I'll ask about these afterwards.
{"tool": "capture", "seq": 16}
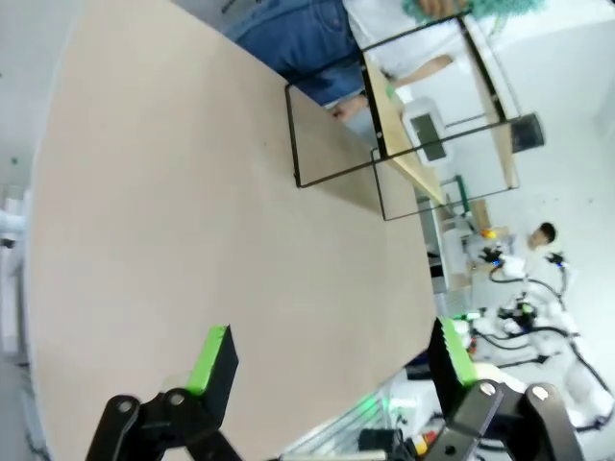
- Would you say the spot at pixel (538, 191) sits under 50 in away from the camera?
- Nope.
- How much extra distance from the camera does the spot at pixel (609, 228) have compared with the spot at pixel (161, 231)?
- From the viewpoint, the spot at pixel (609, 228) is farther than the spot at pixel (161, 231) by approximately 90.1 in.
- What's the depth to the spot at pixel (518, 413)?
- Measured from the camera, the spot at pixel (518, 413) is 3.3 in away.
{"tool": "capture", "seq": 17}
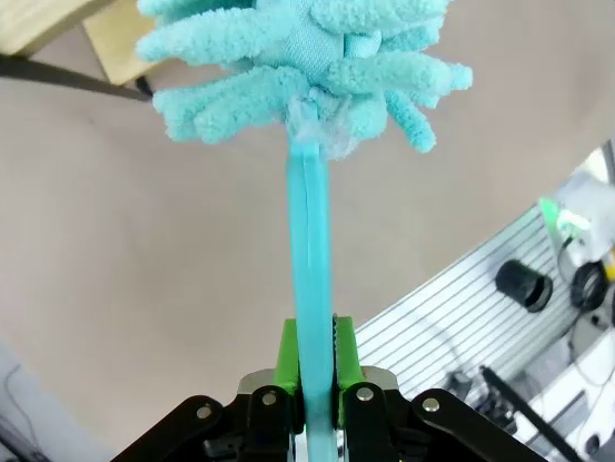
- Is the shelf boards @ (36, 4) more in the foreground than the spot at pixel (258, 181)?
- Yep.
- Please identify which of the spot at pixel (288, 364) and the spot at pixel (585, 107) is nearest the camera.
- Of the spot at pixel (288, 364) and the spot at pixel (585, 107), the shallower in depth is the spot at pixel (288, 364).
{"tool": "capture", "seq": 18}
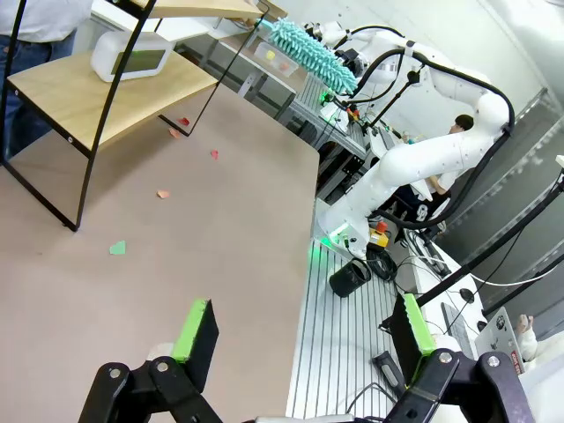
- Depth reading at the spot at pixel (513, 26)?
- The camera is separated from the spot at pixel (513, 26) by 99.8 in.
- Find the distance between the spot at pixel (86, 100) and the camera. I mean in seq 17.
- As far as I can tell, the spot at pixel (86, 100) is 16.1 in from the camera.
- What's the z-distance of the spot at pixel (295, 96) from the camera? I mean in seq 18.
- The camera sees the spot at pixel (295, 96) at a depth of 75.9 in.
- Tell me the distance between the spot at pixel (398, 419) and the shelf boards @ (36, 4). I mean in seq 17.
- The spot at pixel (398, 419) and the shelf boards @ (36, 4) are 7.2 in apart.
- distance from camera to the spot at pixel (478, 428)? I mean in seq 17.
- The spot at pixel (478, 428) lies at roughly 3.5 in from the camera.
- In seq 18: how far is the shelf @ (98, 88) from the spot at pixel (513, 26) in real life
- The direct distance between the spot at pixel (513, 26) and the shelf @ (98, 88) works out to 164.2 in.
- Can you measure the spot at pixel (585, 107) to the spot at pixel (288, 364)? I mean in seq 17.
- Going straight from the spot at pixel (585, 107) to the spot at pixel (288, 364) covers 27.8 in.
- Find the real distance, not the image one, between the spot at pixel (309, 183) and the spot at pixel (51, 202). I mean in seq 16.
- Going straight from the spot at pixel (309, 183) to the spot at pixel (51, 202) covers 16.6 in.
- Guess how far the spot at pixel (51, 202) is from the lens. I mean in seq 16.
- Looking through the camera, the spot at pixel (51, 202) is about 9.3 in away.
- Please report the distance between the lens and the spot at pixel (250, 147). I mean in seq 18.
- The distance from the camera to the spot at pixel (250, 147) is 34.6 in.
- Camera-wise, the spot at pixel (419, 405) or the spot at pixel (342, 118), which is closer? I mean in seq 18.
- Comparing the spot at pixel (419, 405) with the spot at pixel (342, 118), the nearer to the camera is the spot at pixel (419, 405).
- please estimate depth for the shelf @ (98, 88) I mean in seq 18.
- Measured from the camera, the shelf @ (98, 88) is 15.4 in away.
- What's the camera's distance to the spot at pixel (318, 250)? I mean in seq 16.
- The spot at pixel (318, 250) is at a depth of 23.0 in.
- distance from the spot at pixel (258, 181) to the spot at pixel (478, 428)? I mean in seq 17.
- Taking depth into account, the spot at pixel (258, 181) and the spot at pixel (478, 428) are 16.5 in apart.
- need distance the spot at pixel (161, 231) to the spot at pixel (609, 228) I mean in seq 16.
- Between the spot at pixel (161, 231) and the spot at pixel (609, 228), the distance is 156.0 in.
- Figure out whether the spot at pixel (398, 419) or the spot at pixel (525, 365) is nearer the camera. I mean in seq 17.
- Measured from the camera, the closer of the spot at pixel (525, 365) and the spot at pixel (398, 419) is the spot at pixel (398, 419).
